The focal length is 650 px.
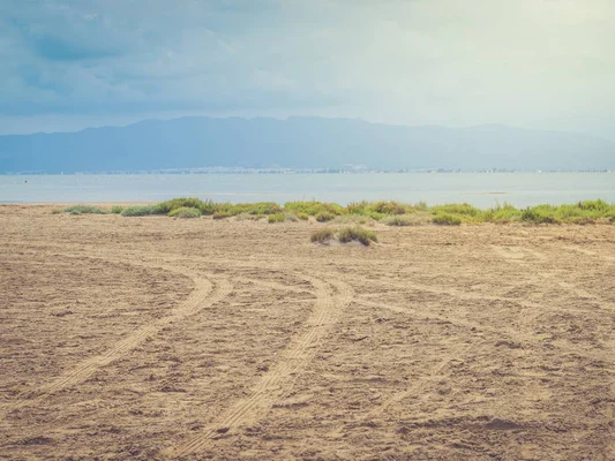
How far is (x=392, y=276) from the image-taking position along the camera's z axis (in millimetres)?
11810

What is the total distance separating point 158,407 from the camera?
5080 millimetres

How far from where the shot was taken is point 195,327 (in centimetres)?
776

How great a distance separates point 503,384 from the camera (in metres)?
5.52

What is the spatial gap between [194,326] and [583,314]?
4899mm

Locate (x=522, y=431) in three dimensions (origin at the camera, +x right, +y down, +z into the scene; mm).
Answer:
(1512, 1419, 4547)

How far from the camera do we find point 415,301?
9.27 metres

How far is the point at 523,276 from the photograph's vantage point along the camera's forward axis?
11613 millimetres

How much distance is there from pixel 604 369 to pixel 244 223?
20.1m

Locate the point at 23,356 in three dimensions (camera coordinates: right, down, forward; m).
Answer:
(-2.83, 1.26, 6.56)

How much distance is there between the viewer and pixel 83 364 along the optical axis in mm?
6232

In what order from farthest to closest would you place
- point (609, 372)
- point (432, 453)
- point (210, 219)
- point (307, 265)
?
1. point (210, 219)
2. point (307, 265)
3. point (609, 372)
4. point (432, 453)

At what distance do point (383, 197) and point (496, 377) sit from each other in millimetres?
54232

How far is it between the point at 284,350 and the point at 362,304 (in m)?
2.63

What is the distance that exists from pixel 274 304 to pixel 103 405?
4.16 m

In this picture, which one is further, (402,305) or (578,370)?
(402,305)

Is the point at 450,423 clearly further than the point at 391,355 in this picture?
No

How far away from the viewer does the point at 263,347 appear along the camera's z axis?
6.81 meters

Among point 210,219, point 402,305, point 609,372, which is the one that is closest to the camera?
point 609,372

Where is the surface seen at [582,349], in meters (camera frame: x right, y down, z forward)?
(2.79, 1.21, 6.55)

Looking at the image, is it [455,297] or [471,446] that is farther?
[455,297]

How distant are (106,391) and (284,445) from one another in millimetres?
1872

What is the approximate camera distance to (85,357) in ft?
21.2
